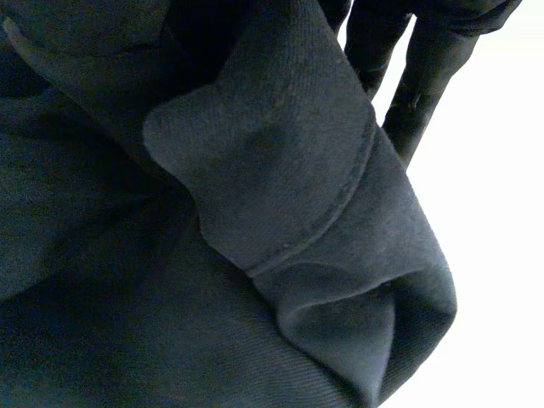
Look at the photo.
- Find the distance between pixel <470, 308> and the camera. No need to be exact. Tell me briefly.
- 502 mm from the camera.
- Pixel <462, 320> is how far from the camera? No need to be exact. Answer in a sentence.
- That's 500 mm.
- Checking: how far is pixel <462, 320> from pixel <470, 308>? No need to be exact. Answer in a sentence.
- It comes to 22 mm.
